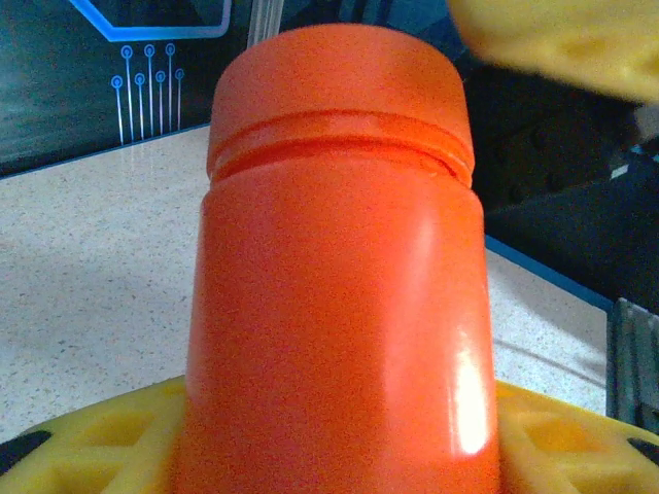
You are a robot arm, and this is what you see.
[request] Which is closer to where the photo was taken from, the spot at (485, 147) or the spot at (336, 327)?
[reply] the spot at (336, 327)
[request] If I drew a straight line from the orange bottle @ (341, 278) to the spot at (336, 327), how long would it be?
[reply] ~0.6 centimetres
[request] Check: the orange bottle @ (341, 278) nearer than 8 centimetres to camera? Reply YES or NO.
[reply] YES
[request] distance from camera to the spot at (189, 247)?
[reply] ~46.4 centimetres
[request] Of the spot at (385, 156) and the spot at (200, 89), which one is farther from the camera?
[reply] the spot at (200, 89)
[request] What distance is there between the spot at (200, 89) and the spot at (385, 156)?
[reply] ~72.5 centimetres
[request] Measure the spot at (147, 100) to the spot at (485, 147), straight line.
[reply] ~60.7 centimetres
